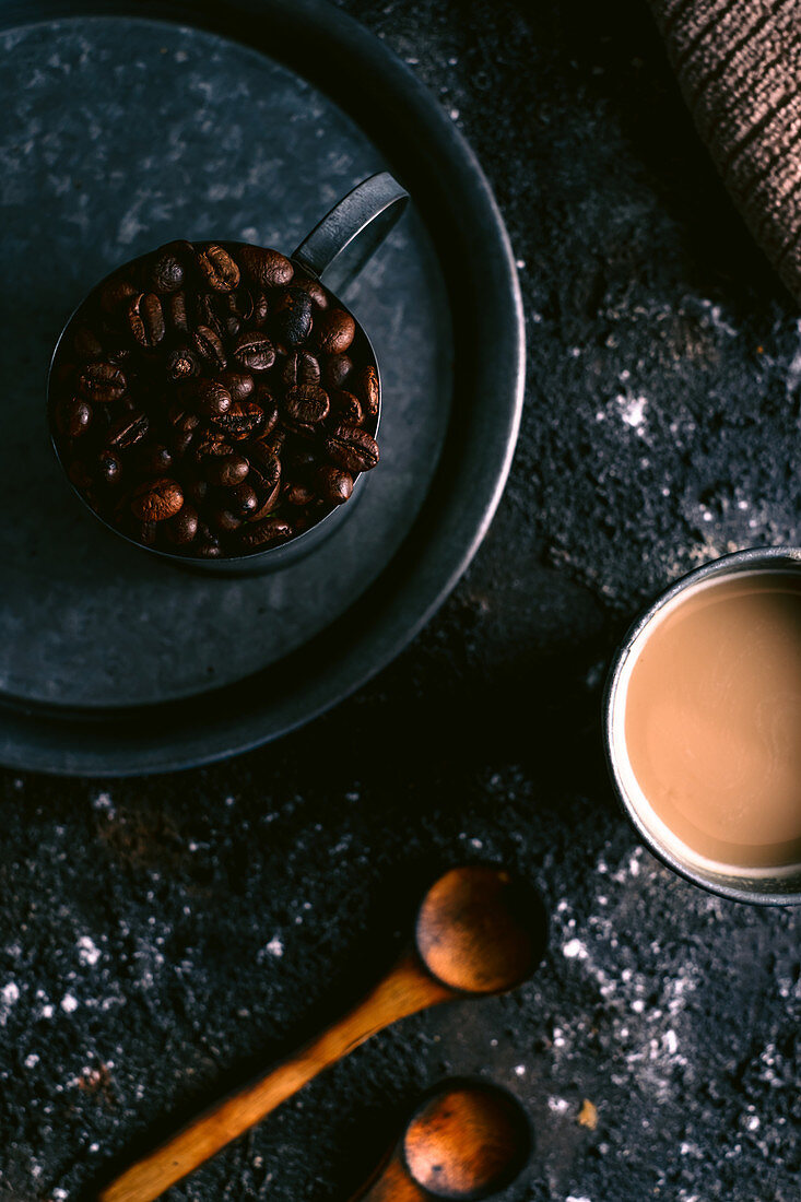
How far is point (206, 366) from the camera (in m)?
0.45
